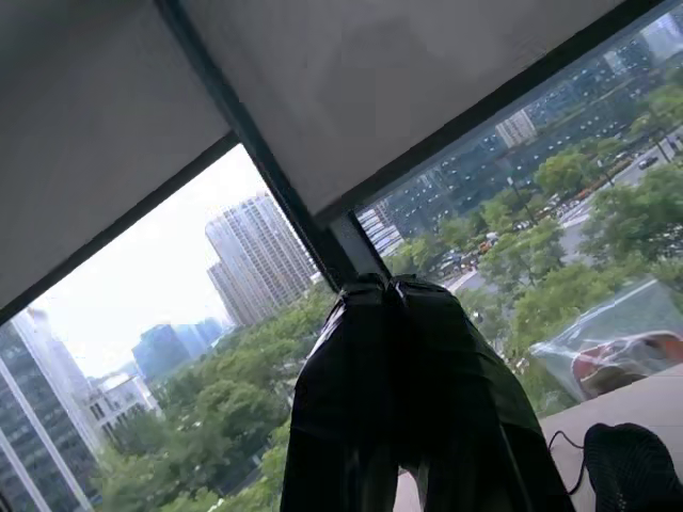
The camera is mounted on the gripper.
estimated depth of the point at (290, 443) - 0.060 m
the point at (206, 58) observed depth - 0.887 m
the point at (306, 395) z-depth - 0.064 m
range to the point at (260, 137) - 0.902 m
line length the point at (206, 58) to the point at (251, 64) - 0.103 m
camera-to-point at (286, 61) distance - 0.850 m
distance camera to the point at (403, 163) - 0.843 m
